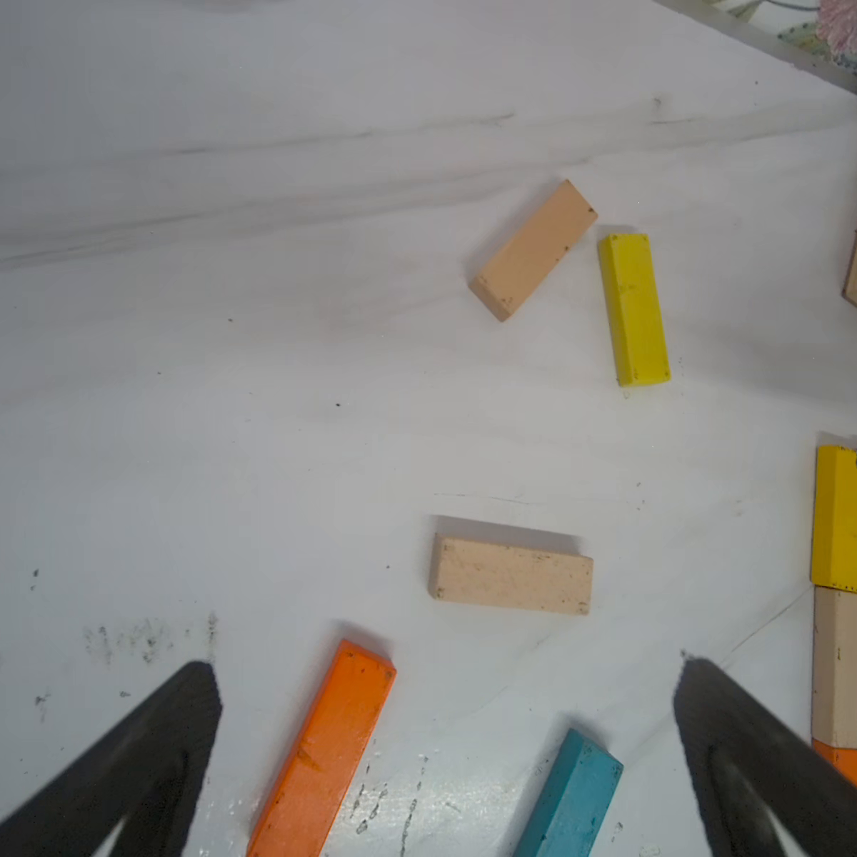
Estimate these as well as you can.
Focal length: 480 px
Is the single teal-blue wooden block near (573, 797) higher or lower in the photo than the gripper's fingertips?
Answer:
Lower
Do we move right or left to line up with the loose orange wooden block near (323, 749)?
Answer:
Left
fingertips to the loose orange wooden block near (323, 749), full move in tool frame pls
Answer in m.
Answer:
Left: 0.057 meters; down: 0.135 meters; forward: 0.068 meters
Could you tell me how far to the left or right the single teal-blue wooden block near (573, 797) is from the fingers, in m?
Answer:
Right: 0.063 meters
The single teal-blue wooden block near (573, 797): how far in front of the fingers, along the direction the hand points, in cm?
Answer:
7.5 centimeters
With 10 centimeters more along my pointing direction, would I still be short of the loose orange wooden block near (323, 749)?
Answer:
No
